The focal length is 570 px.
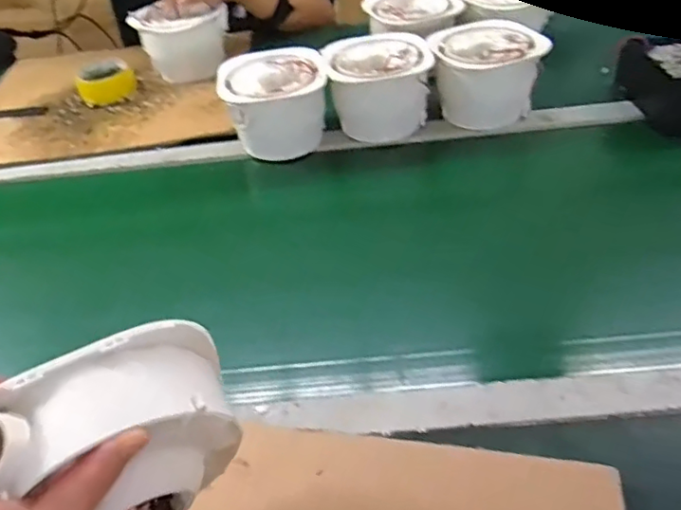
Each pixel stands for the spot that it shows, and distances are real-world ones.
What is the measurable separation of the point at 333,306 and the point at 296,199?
0.512 ft

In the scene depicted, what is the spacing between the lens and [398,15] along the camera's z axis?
2.849 ft

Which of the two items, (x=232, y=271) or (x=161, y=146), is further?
(x=161, y=146)

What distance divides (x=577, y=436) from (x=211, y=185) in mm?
512

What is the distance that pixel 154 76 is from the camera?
100.8 centimetres

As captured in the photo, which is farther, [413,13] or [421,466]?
[413,13]

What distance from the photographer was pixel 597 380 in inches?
19.13

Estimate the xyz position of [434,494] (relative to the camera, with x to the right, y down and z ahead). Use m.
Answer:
(0.067, 0.169, 0.404)

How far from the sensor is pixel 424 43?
0.768m

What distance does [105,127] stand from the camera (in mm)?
874

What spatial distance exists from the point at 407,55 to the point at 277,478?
0.547 meters

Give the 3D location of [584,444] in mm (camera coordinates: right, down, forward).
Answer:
(190, 147, 447)

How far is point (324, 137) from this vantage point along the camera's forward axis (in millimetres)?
807

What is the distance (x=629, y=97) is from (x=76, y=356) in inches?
30.50

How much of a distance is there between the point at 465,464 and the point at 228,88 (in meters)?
0.552

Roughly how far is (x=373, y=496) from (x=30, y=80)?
1.007m

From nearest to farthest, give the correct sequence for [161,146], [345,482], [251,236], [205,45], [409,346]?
[345,482]
[409,346]
[251,236]
[161,146]
[205,45]

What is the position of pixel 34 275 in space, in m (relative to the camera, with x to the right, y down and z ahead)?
(-0.355, 0.024, 0.663)

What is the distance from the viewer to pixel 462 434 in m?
0.453

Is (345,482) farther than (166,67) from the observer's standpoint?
No

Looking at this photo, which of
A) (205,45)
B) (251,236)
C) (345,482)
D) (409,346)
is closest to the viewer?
(345,482)

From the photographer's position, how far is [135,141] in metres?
0.841

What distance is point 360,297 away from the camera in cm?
67.5
